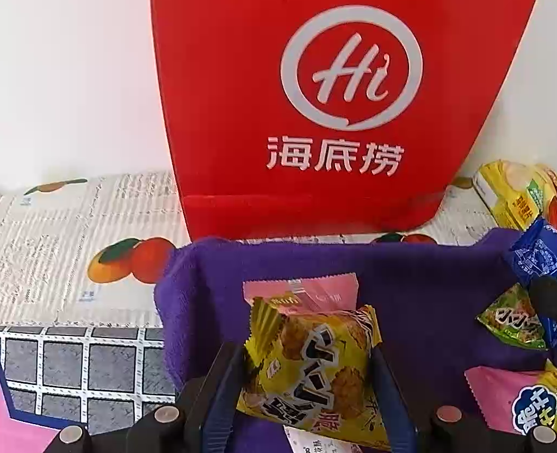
1. Which is closer to the camera if you compare the pink-and-yellow packet located at x=540, y=404 and the purple cloth bin located at x=421, y=290?
a. the pink-and-yellow packet
b. the purple cloth bin
a. the pink-and-yellow packet
2. How far away from the viewer does pixel x=439, y=369 sit?
a. 20.9cm
b. 10.7cm
a. 20.9cm
3. Estimate how far from the lens the red paper bag located at x=339, y=67 is.
a. 17.5cm
b. 29.1cm
a. 17.5cm
4. the camera and the green packet located at x=511, y=320 less than 12cm apart?
a. Yes
b. No
b. No
